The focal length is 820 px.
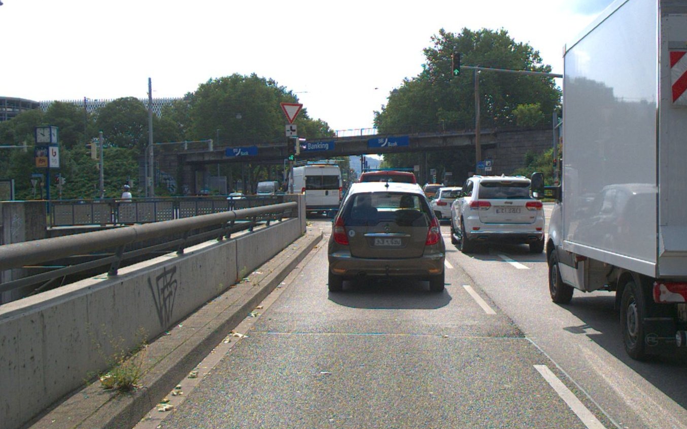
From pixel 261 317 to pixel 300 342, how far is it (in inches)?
71.1

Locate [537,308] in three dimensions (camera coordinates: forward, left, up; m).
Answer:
(10.41, -2.48, -1.15)

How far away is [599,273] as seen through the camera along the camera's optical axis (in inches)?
396

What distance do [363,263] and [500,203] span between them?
741 centimetres

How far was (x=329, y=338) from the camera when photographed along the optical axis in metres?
8.45

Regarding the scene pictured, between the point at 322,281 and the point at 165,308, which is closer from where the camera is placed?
the point at 165,308

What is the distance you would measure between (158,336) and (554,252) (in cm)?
574

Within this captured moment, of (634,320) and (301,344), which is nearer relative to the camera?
(634,320)

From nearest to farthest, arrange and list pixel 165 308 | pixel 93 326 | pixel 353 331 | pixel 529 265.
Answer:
pixel 93 326 → pixel 165 308 → pixel 353 331 → pixel 529 265

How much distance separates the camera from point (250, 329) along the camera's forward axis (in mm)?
9022

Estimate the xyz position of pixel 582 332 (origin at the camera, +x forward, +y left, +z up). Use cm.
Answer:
(878, -258, -122)

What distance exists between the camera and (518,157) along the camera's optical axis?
75.6 meters

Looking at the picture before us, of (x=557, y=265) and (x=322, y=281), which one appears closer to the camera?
(x=557, y=265)

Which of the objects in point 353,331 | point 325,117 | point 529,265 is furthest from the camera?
point 325,117

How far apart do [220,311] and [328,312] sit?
4.88 feet

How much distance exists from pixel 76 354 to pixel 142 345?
1397mm

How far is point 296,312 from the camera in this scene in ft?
33.0

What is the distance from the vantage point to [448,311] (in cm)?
1034

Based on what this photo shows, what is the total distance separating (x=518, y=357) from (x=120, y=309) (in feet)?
11.5

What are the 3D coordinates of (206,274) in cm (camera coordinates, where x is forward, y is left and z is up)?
(1004, 165, -69)

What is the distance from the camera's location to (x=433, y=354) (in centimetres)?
759

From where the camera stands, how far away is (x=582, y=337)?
846cm

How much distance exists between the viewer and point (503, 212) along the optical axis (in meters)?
18.8
